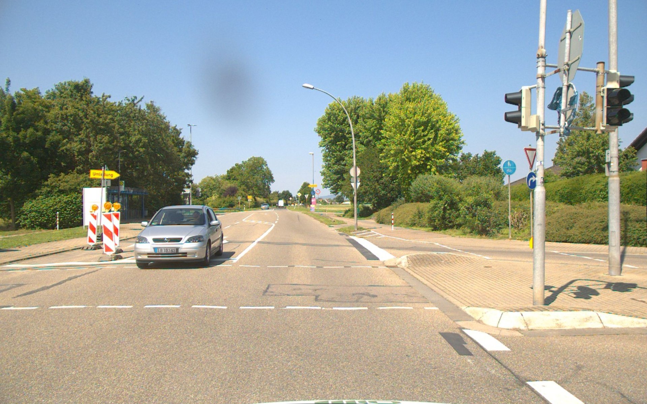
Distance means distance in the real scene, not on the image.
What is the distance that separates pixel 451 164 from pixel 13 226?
3916 cm

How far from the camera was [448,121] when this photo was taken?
176ft

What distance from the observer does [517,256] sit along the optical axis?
15225 mm

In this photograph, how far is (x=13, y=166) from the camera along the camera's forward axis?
3714cm

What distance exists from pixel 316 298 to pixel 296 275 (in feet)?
8.63

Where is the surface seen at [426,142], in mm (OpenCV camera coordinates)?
(9408, -5120, 52158)

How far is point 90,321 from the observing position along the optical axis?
22.6 ft

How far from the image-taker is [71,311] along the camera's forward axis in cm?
749

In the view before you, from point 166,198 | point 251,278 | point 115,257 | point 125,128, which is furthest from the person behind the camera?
point 166,198

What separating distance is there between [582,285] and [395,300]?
157 inches

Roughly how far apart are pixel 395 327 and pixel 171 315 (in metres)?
2.98

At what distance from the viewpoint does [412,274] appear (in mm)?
11893

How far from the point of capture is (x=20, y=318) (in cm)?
704

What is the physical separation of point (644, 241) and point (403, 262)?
9.65 m

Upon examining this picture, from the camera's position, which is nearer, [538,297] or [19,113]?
[538,297]

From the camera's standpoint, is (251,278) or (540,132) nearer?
(540,132)

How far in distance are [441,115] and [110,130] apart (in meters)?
30.5

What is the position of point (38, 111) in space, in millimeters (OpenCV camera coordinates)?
(-21542, -6199, 40346)

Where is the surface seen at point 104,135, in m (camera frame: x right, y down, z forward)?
(-17.10, -4.60, 41.46)

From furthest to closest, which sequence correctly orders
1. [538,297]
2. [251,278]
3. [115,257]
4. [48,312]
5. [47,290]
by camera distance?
[115,257] → [251,278] → [47,290] → [538,297] → [48,312]

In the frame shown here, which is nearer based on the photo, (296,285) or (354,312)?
(354,312)

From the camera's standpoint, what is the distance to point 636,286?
9.86m

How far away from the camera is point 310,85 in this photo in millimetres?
30752
